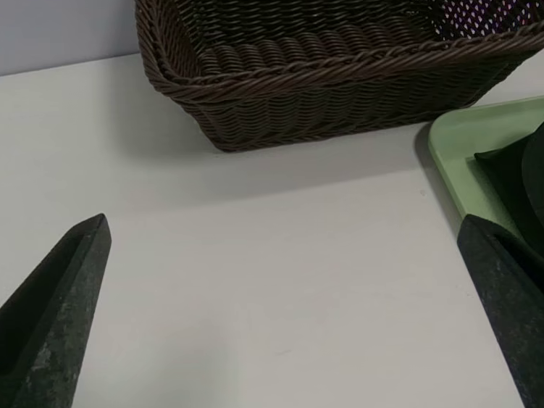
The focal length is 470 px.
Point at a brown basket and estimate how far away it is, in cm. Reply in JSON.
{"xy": [358, 69], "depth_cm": 29.3}
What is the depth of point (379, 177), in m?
0.37
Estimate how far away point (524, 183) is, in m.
0.32
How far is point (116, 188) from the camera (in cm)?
38.9
